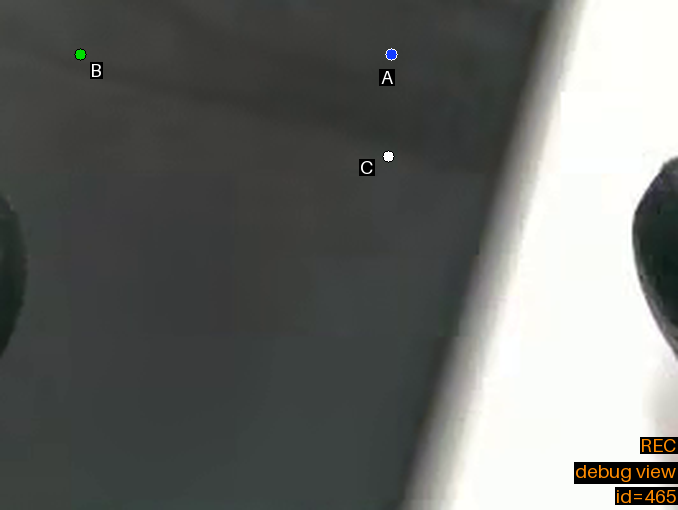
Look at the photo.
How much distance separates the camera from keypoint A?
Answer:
About 20.1cm.
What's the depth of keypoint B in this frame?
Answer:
About 19.5cm.
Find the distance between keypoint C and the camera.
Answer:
About 18.3cm.
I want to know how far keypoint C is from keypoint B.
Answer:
About 6.4cm.
